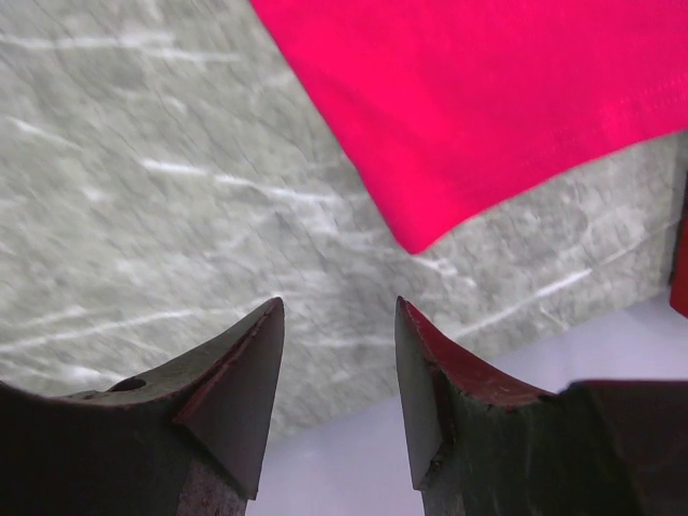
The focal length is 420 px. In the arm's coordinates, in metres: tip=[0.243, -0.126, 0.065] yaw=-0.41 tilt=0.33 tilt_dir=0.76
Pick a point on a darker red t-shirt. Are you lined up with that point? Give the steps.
Darker red t-shirt: at (457, 102)
Where the gripper would land: (326, 229)
Gap right in the picture: about 0.056 m
Gap up in the picture: about 0.056 m
Picture right, in the arm's axes = (cos(yaw), sin(yaw)) = (cos(-0.41), sin(-0.41)) = (0.917, -0.399)
Picture up, in the arm's axes = (-sin(yaw), cos(yaw)) = (0.399, 0.917)
Move = gap right * picture right + gap up * picture up = 0.056 * (0.917, -0.399) + 0.056 * (0.399, 0.917) = (0.074, 0.029) m
New position = tip + move = (0.243, -0.126) + (0.074, 0.029) = (0.317, -0.097) m
Distance to move = sqrt(0.074^2 + 0.029^2) = 0.079 m
Lined up (within 0.02 m)? 0.079 >= 0.02, so no
